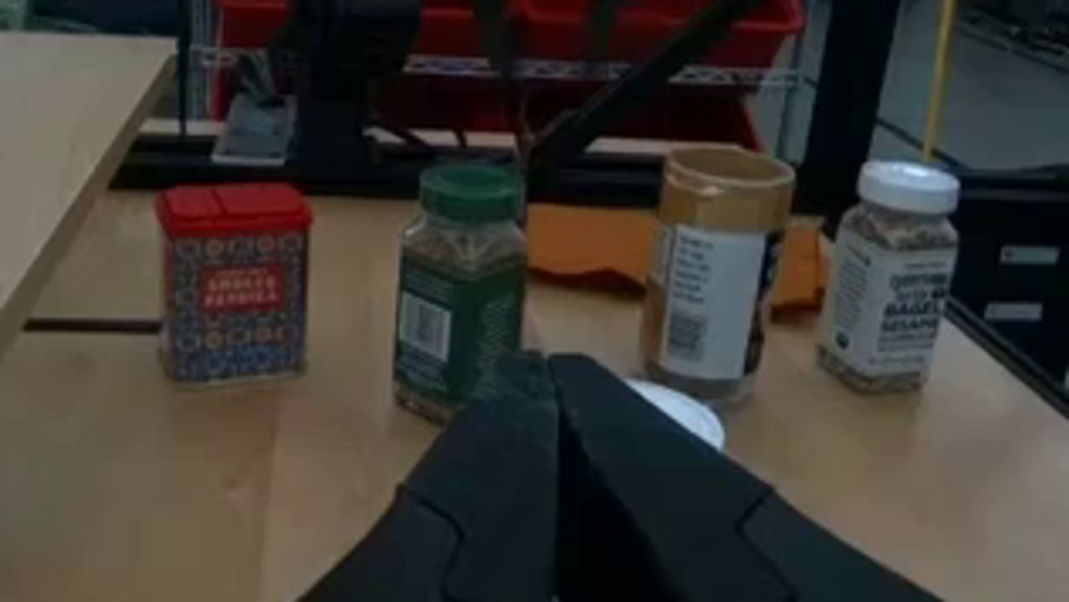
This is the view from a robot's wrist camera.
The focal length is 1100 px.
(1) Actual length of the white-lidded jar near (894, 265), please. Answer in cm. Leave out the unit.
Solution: 11.4
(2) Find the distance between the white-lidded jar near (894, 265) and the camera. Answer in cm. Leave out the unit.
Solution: 52.2
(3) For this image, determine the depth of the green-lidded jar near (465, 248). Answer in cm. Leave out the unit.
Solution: 45.6
